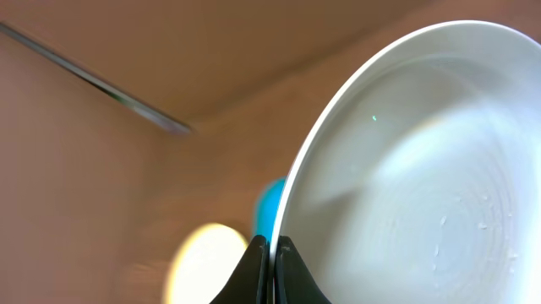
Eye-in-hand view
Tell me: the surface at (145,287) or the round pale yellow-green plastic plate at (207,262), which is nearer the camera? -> round pale yellow-green plastic plate at (207,262)
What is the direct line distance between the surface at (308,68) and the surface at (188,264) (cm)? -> 45.0
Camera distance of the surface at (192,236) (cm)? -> 50.8
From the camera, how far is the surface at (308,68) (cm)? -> 56.9
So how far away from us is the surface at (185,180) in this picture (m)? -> 0.679
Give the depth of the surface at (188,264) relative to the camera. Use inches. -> 19.8
